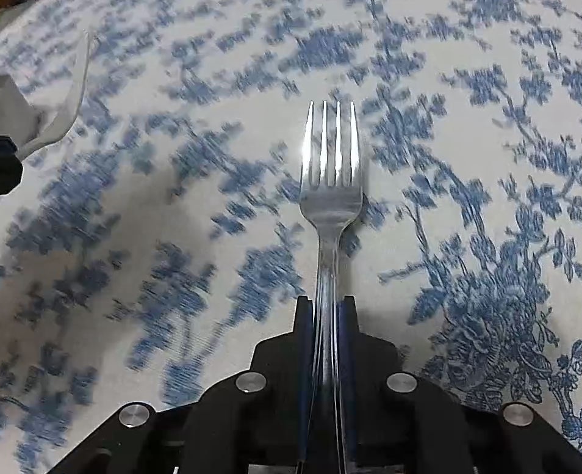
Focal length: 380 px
Prompt: Which is the more faraway one, the point at column 19, row 76 or the point at column 354, row 72?
Response: the point at column 19, row 76

Prompt: What margin of depth does the point at column 278, row 145 have over the point at column 514, row 444? I need it in cm.
Response: about 14 cm

Prompt: What depth would a depth sensor at the camera report for the point at column 103, row 123? I need it in cm.
Response: about 23 cm

Prompt: What depth would a depth sensor at the camera report for the point at column 499, row 32? I need it in cm.
Response: about 24 cm

Prompt: What's the depth of the point at column 30, row 191 in this frame? I need it in cm.
Response: about 21 cm

